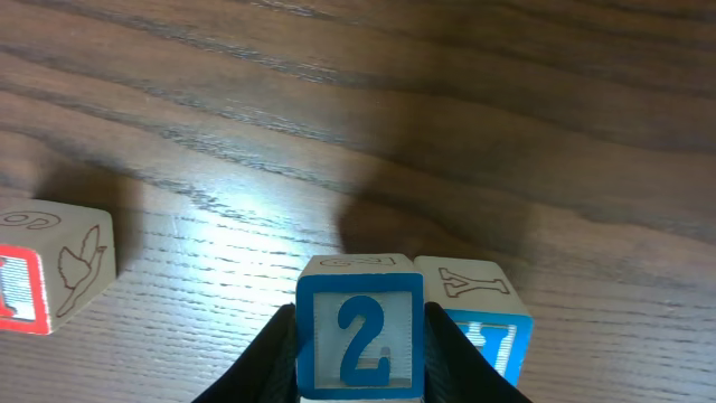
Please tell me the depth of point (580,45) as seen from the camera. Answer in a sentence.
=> It's about 10.3 cm away.
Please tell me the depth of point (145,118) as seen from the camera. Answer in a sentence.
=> It's about 11.6 cm away.
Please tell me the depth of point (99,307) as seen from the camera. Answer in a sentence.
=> It's about 14.2 cm away.
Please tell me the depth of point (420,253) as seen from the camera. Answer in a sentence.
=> It's about 12.7 cm away.
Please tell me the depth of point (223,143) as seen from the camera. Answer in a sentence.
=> It's about 11.8 cm away.
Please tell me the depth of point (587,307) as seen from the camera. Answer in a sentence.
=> It's about 13.2 cm away.
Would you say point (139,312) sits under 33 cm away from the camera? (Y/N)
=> Y
